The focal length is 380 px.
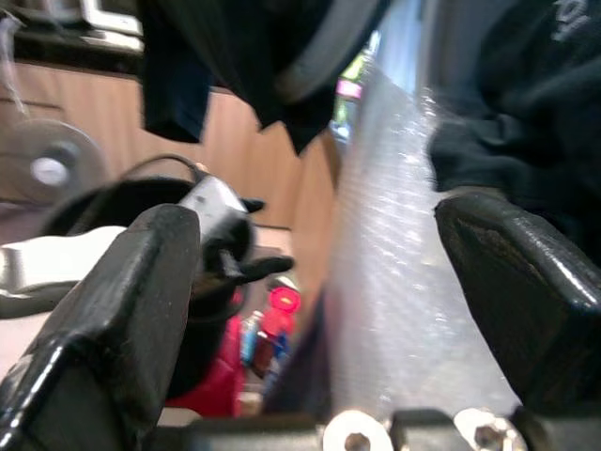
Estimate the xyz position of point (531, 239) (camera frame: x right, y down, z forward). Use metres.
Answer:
(0.041, 0.003, 0.067)

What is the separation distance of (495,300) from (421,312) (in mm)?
133

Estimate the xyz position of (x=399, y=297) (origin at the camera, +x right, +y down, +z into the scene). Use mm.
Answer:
(59, 46, 228)

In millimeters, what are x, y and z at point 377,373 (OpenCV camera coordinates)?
(49, 97, 240)

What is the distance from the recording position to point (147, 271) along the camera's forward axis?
65mm

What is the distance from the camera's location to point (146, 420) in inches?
2.52

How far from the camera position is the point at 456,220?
0.297ft

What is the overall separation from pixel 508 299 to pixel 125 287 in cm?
6.9

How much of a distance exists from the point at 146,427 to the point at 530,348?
68mm

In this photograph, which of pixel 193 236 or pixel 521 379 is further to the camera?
pixel 193 236

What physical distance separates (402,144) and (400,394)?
166 millimetres

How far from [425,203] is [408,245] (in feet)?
0.09

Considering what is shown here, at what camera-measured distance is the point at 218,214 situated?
33.7cm

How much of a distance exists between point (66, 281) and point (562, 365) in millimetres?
327

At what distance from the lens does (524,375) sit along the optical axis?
6.9 centimetres

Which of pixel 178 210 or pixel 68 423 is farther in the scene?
pixel 178 210

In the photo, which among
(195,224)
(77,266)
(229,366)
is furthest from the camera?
(229,366)

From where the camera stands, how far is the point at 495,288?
3.01 inches

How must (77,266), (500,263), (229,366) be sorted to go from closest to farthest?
(500,263) < (77,266) < (229,366)

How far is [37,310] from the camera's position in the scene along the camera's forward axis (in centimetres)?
28.8

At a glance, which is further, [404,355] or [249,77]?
[249,77]

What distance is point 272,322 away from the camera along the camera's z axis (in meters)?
0.92

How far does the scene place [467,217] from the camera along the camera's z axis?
0.09m
